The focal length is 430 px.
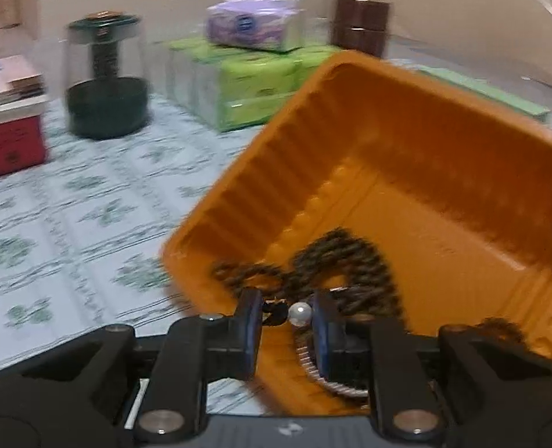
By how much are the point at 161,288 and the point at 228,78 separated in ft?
1.04

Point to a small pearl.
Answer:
[298,314]

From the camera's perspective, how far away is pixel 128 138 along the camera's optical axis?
1.737ft

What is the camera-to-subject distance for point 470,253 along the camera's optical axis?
0.845 feet

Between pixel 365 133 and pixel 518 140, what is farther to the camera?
pixel 365 133

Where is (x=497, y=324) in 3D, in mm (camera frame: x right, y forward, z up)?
(129, 227, -61)

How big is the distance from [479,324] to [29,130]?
0.48 m

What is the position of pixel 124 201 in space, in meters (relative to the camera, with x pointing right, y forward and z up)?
(-0.144, 0.395, 0.020)

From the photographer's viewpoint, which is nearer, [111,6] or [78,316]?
[78,316]

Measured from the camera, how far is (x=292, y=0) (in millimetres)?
596

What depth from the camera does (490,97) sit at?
50.4 cm

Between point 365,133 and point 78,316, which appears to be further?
point 365,133

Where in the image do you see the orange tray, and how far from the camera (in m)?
(416,149), 0.296 m

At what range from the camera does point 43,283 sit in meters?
0.30

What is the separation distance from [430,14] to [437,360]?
5.147 feet

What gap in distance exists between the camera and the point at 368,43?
70.2 cm

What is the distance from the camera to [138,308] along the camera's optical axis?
29.0 cm

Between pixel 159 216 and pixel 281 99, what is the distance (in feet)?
0.95

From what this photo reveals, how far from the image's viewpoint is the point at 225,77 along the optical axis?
1.725 ft
